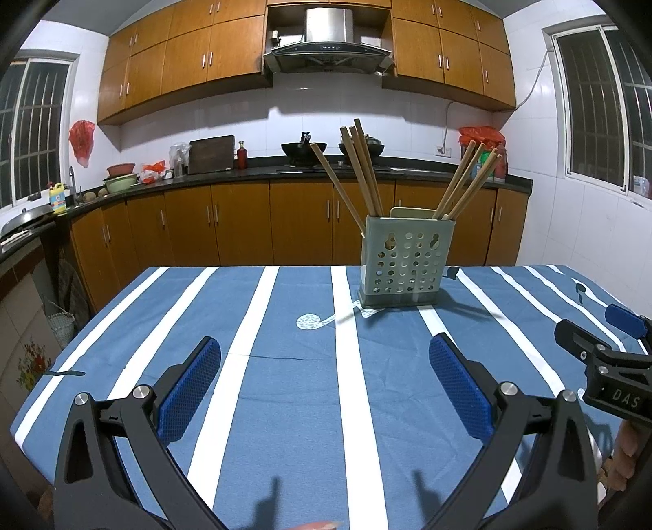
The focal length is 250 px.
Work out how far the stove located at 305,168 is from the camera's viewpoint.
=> 151.4 centimetres from the camera.
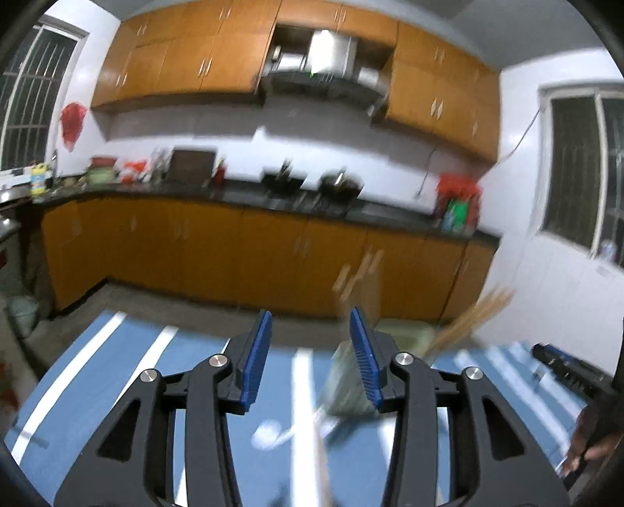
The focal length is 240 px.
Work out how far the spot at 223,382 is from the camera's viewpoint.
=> 7.0 centimetres from the camera.
